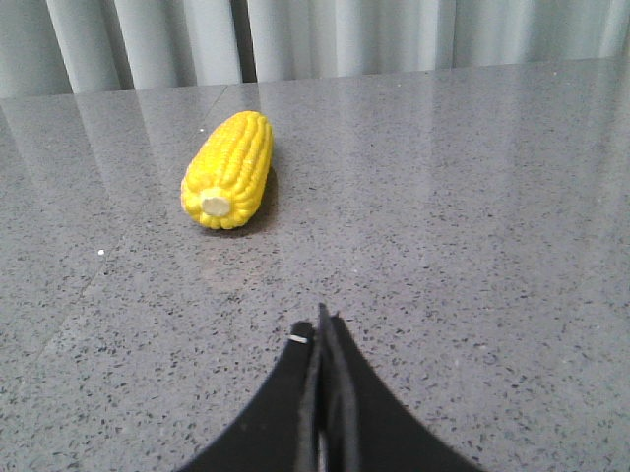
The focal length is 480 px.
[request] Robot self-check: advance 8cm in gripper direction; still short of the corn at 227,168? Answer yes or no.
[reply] Yes
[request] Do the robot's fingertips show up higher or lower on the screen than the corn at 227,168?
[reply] The robot's fingertips are lower in the 2D image.
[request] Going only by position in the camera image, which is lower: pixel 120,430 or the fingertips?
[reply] Pixel 120,430 is lower in the camera image.
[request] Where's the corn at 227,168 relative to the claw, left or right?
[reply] I'm going with left.
